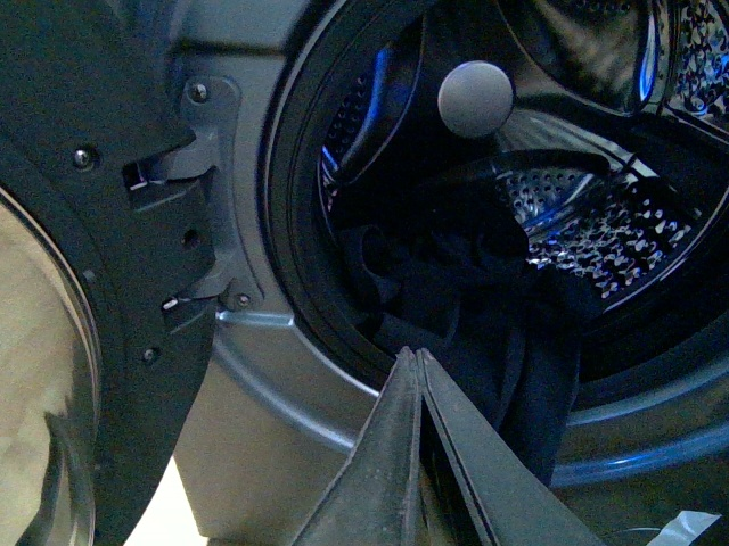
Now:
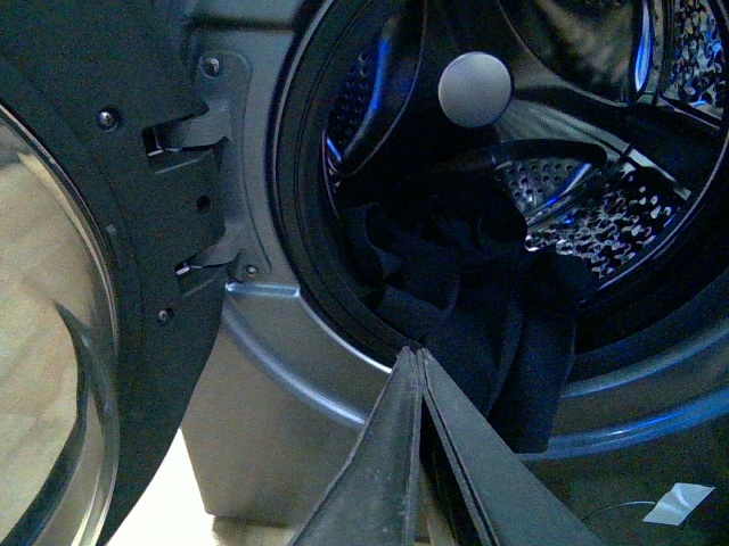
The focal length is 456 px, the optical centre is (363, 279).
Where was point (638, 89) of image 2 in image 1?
[642, 98]
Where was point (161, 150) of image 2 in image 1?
[144, 183]
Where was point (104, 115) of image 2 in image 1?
[79, 154]
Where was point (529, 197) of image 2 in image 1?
[529, 207]
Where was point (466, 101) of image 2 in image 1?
[466, 111]
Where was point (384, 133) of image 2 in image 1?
[382, 143]
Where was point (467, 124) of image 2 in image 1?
[468, 134]
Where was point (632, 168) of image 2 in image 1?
[635, 179]
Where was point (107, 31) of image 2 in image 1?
[80, 64]
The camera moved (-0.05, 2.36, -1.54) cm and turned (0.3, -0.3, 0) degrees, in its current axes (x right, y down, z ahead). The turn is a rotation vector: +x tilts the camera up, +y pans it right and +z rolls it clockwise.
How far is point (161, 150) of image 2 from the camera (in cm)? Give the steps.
Match in image 1: (144, 183)
Lens distortion: small
Corrected for the turn = (144, 183) rotated by (-0.3, 0.3, 0) degrees = (147, 186)
Disparity in y = 186 - 150 = 36 px
Pixels from centre = 186 - 279 = -93 px
Depth = (focal length * move down - pixels from centre * move ahead) / disparity = (456 * 2.36 - (-93) * (-1.54)) / 36 = (1076.16 - 143.22) / 36 = 932.94 / 36 = 25.9 cm
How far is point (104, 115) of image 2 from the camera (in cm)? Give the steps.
Match in image 1: (79, 154)
Lens distortion: small
Corrected for the turn = (79, 154) rotated by (-0.3, 0.3, 0) degrees = (83, 157)
Disparity in y = 157 - 115 = 42 px
Pixels from centre = 157 - 279 = -122 px
Depth = (focal length * move down - pixels from centre * move ahead) / disparity = (456 * 2.36 - (-122) * (-1.54)) / 42 = (1076.16 - 187.88) / 42 = 888.28 / 42 = 21.1 cm
